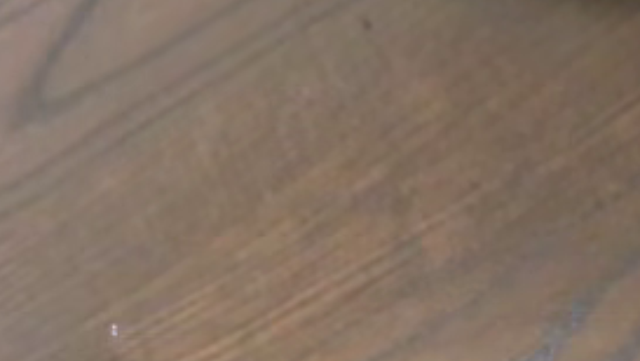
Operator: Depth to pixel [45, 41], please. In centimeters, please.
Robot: around 41.3cm
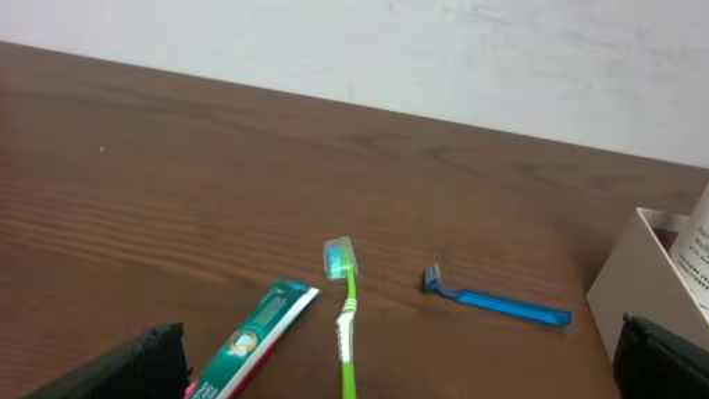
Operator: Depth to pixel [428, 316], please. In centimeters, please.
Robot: around 32.3cm
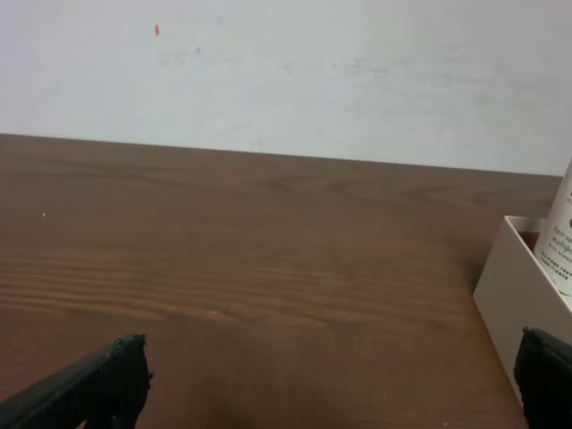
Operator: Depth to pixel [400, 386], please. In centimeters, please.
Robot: around 27.2cm
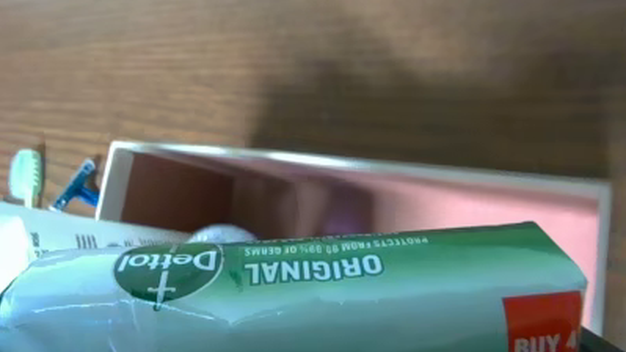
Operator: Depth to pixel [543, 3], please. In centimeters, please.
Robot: around 23.4cm
